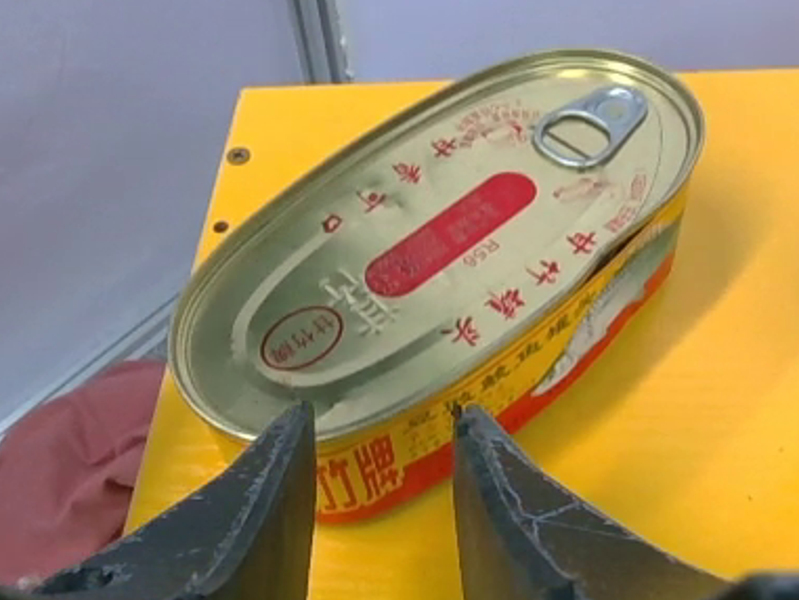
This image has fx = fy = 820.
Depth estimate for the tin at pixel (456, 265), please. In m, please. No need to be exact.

0.19 m

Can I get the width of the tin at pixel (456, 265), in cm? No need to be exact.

8 cm

